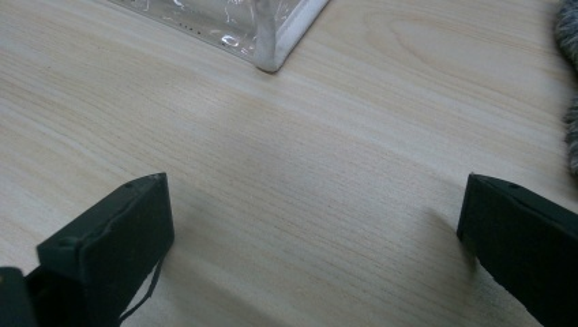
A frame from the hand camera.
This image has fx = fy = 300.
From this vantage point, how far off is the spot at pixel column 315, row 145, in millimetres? Approximately 115 millimetres.
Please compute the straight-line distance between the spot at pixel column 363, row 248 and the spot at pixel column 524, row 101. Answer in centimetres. They're about 9.6 centimetres apart.
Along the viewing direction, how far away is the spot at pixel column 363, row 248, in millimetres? Estimated at 97 millimetres.
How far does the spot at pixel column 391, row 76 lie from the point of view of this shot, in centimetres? It's 13.0 centimetres away.
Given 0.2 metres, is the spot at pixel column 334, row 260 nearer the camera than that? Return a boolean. true
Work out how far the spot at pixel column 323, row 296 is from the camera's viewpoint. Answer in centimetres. Close to 9.1 centimetres.
